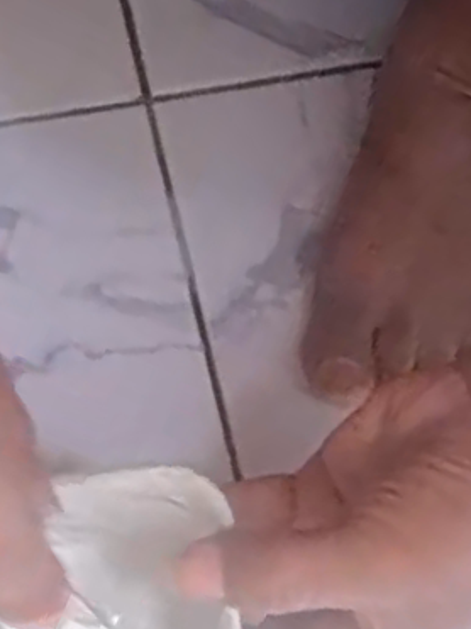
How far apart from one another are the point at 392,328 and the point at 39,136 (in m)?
0.196

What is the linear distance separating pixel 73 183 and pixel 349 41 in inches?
6.44

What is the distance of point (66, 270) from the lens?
489 millimetres

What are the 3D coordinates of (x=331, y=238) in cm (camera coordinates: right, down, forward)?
(4.3, -3.4, 48.8)

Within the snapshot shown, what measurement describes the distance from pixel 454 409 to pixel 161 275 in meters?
0.203

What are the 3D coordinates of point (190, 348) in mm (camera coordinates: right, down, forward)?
(-20, 15, 475)

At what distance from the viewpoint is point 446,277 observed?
0.471 m

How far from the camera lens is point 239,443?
454 mm

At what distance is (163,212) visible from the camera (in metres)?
0.512

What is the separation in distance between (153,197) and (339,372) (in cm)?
12.9

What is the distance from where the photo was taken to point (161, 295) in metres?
0.485

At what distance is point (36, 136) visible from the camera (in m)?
0.521

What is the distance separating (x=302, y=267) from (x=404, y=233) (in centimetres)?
5.0

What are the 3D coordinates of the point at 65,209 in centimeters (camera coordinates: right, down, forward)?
(-8.1, -4.9, 50.6)

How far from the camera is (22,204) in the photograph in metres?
0.501

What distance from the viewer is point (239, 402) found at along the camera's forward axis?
0.466 metres

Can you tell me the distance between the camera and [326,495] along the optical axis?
1.135 ft

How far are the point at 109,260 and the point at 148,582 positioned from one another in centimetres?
19.1
